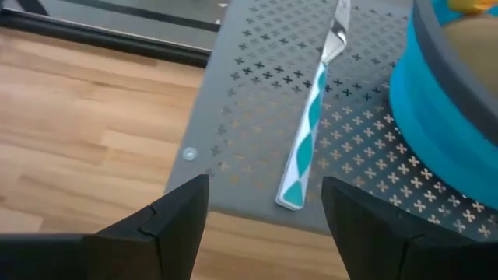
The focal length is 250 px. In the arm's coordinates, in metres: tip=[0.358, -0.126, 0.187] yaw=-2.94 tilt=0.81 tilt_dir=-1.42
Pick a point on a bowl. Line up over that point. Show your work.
Bowl: pixel (436, 116)
Spot straight below the gripper: (260, 206)
Offset right in the image ~ 0.088 m
Offset up in the image ~ 0.037 m
Image right, in the arm's axes = (cos(yaw), sin(yaw)) = (cos(-2.94), sin(-2.94)) = (-0.980, -0.200)
Image up, in the arm's axes = (-sin(yaw), cos(yaw)) = (0.200, -0.980)
Move = offset right * image right + offset up * image up = 0.088 * (-0.980, -0.200) + 0.037 * (0.200, -0.980) = (-0.079, -0.054) m
New position = tip + move = (0.358, -0.126) + (-0.079, -0.054) = (0.279, -0.180) m
Length of the move = sqrt((-0.079)**2 + (-0.054)**2) = 0.096 m
Lined up before the move (within 0.02 m)? 0.096 >= 0.02, so no
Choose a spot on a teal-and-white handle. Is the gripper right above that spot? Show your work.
Teal-and-white handle: pixel (307, 132)
Spot straight below the gripper: (260, 206)
Offset right in the image ~ 0.034 m
Offset up in the image ~ 0.050 m
Image right, in the arm's axes = (cos(yaw), sin(yaw)) = (cos(-2.94), sin(-2.94)) = (-0.980, -0.200)
Image up, in the arm's axes = (-sin(yaw), cos(yaw)) = (0.200, -0.980)
Move = offset right * image right + offset up * image up = 0.034 * (-0.980, -0.200) + 0.050 * (0.200, -0.980) = (-0.023, -0.056) m
New position = tip + move = (0.358, -0.126) + (-0.023, -0.056) = (0.335, -0.182) m
Length of the move = sqrt((-0.023)**2 + (-0.056)**2) = 0.061 m
Lined up (within 0.02 m)? 0.061 >= 0.02, so no
